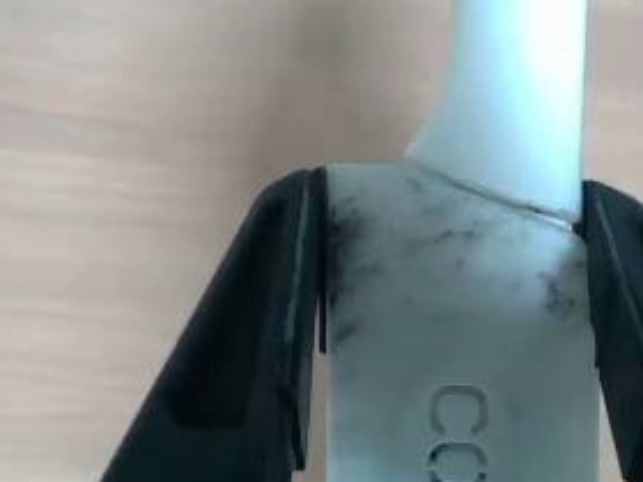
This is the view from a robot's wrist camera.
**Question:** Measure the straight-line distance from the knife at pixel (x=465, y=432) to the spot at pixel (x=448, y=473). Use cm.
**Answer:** 0.7 cm

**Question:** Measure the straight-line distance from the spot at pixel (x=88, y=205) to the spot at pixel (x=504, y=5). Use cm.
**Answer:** 26.9 cm

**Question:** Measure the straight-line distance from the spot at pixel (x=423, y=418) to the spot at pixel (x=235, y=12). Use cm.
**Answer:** 32.2 cm

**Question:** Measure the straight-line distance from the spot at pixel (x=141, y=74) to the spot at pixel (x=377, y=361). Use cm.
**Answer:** 29.6 cm

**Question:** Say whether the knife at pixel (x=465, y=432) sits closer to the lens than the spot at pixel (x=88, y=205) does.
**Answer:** yep

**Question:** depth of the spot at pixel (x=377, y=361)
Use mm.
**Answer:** 125 mm

